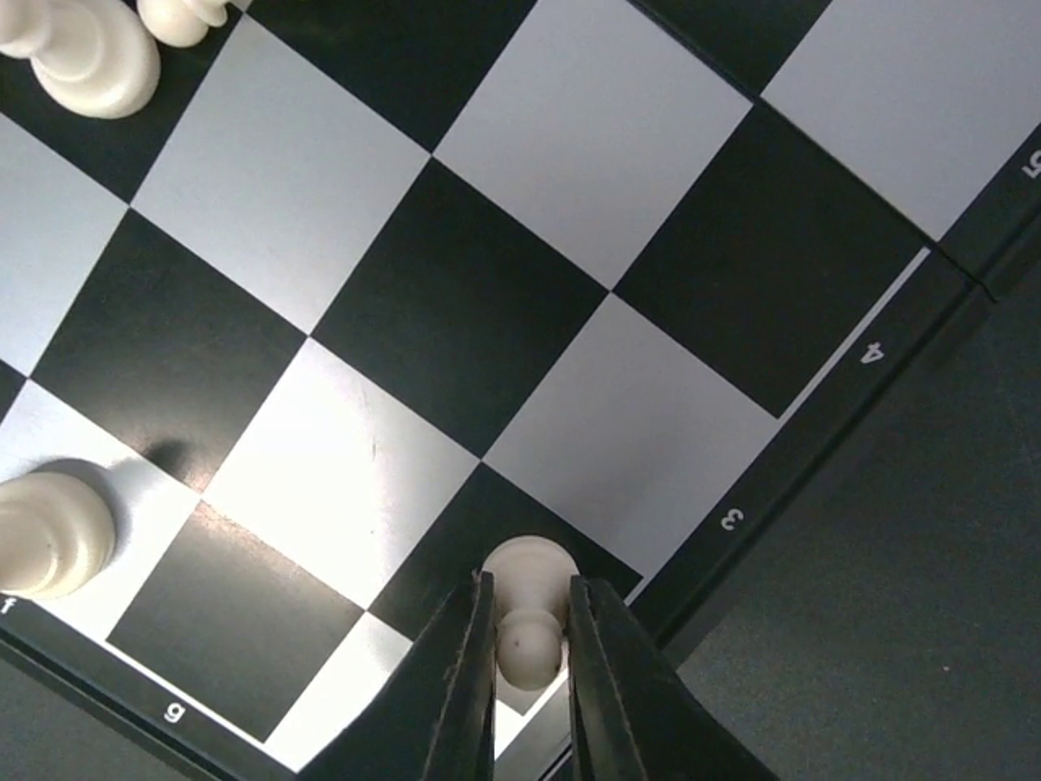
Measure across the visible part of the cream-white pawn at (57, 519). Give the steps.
Physical size ≈ 1.8 cm
Opposite edges: (57, 474), (57, 596)
Apparent size = 596 - 474 = 122 px
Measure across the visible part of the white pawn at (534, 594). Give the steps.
Physical size ≈ 2.1 cm
Opposite edges: (526, 536), (547, 685)
Apparent size = √((547 - 526)² + (685 - 536)²) = 150 px
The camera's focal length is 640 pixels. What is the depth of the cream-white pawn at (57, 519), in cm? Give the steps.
Depth = focal length × physical size / apparent size = 640 × 1.8 / 122 = 9.4 cm
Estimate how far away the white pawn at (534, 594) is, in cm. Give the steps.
Depth = focal length × physical size / apparent size = 640 × 2.1 / 150 = 9.0 cm
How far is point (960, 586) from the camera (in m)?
0.114
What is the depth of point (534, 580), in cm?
9.3
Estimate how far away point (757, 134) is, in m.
0.087
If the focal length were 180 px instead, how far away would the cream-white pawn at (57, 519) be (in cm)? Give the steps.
Depth = focal length × physical size / apparent size = 180 × 1.8 / 122 = 2.7 cm
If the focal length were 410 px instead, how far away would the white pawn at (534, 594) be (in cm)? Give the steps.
Depth = focal length × physical size / apparent size = 410 × 2.1 / 150 = 5.7 cm
